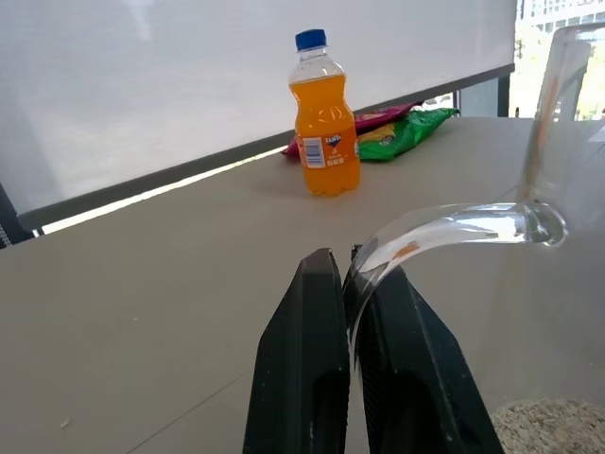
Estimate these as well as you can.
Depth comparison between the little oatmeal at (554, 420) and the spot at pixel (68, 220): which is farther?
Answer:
spot at pixel (68, 220)
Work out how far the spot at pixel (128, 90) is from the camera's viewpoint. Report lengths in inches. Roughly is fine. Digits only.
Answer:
25
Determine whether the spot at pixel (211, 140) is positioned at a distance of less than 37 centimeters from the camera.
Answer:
nope
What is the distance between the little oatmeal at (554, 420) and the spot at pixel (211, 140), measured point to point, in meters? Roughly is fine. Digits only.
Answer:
0.72
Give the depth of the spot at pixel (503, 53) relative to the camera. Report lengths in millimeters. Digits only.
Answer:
1292
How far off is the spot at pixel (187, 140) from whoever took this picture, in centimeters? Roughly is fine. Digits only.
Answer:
71
